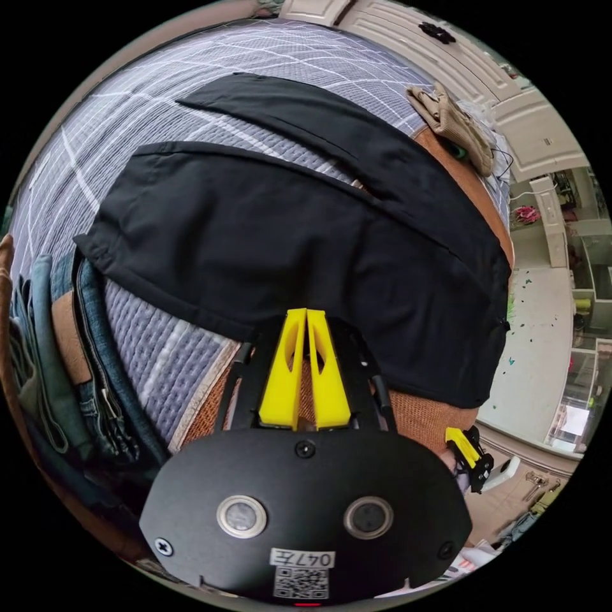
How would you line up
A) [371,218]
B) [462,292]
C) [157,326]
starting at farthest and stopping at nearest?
[462,292]
[371,218]
[157,326]

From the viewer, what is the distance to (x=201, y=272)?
0.29 metres

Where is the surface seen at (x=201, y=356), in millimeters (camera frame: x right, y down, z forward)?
(-200, 83, 299)

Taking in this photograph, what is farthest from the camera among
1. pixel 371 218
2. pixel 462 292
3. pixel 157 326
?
pixel 462 292

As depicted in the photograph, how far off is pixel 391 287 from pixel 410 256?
0.12 metres

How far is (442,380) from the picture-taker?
0.49 meters

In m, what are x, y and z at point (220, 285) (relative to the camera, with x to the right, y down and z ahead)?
(-0.158, -0.048, 0.304)

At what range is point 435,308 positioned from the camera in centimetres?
47.0

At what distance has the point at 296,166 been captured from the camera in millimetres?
333

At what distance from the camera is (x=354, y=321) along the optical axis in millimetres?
391

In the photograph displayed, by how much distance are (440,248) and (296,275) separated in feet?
1.63

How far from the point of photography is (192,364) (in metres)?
0.29

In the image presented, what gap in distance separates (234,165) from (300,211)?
187mm

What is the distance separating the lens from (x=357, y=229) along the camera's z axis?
0.38m

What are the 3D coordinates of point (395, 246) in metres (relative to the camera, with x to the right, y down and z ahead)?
(0.230, -0.171, 0.419)

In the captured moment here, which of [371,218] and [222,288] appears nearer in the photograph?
[222,288]

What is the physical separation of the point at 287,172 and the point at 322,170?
0.10 metres

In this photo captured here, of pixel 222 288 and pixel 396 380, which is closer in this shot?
pixel 222 288

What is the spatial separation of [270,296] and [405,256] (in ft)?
1.21

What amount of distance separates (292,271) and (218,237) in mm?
158

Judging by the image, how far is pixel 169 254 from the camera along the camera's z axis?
269 millimetres

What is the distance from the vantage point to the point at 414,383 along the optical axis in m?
0.46

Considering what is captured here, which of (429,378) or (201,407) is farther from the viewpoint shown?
(429,378)
